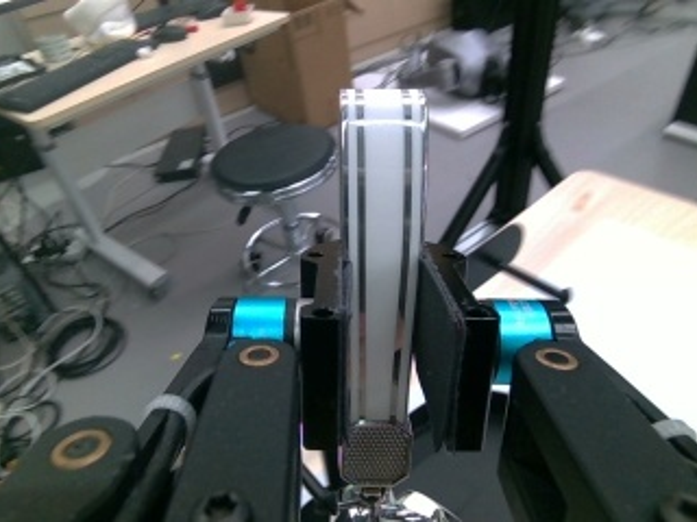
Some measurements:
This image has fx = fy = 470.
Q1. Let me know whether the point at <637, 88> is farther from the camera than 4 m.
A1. Nope.

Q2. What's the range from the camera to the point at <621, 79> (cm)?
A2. 221.8

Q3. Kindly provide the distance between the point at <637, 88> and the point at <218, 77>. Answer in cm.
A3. 197.5

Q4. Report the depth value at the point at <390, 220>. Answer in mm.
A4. 91

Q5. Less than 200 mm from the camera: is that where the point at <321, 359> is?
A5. Yep.

